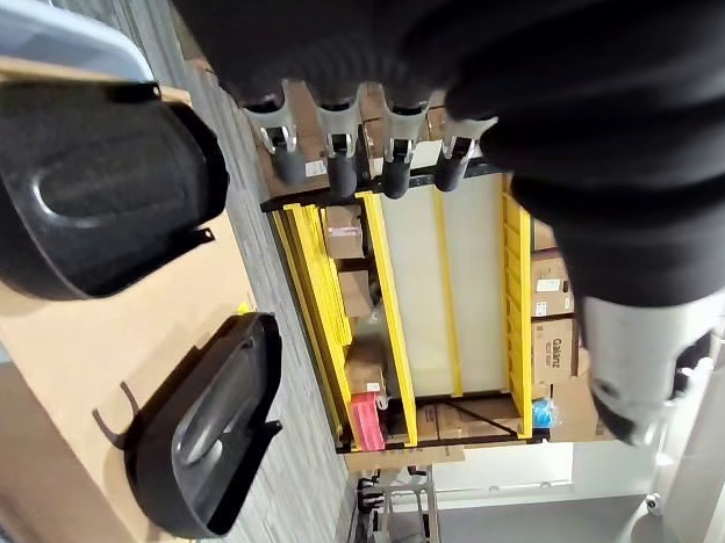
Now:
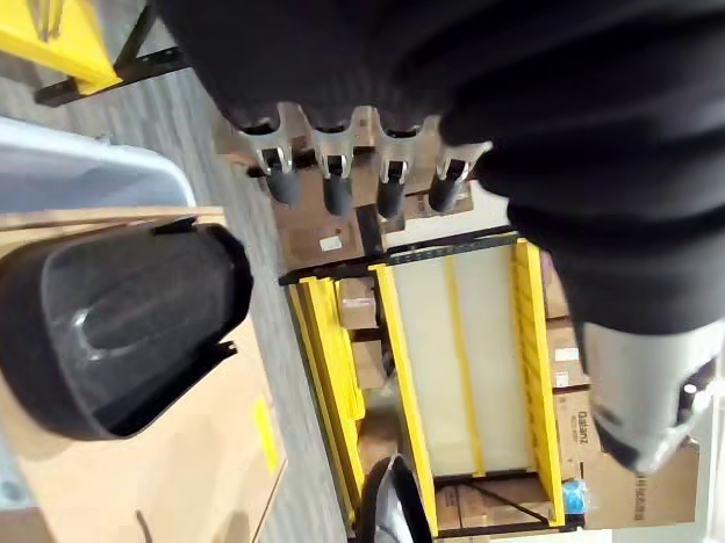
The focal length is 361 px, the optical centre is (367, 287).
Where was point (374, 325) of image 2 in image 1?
[361, 255]
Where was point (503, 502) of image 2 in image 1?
[477, 419]
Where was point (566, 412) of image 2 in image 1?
[542, 339]
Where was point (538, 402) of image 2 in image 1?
[517, 330]
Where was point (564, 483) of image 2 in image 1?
[534, 401]
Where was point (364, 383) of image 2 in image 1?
[351, 311]
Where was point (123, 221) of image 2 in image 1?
[68, 84]
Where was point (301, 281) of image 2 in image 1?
[285, 208]
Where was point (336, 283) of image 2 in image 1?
[321, 211]
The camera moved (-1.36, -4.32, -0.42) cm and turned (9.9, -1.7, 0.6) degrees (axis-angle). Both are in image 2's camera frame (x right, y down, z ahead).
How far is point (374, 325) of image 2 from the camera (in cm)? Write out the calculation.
In image 1: (361, 255)
Lens distortion: small
Without the rotation = (361, 255) rotated by (-9.9, 1.7, -0.6) degrees = (372, 318)
Disparity in y = 318 - 325 = -7 px, too small to triangulate
Depth: about 178.8 cm
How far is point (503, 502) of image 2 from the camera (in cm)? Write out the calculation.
In image 1: (477, 419)
Lens distortion: small
Without the rotation = (477, 419) rotated by (-9.9, 1.7, -0.6) degrees = (501, 496)
Disparity in y = 496 - 502 = -6 px, too small to triangulate
Depth: about 219.5 cm
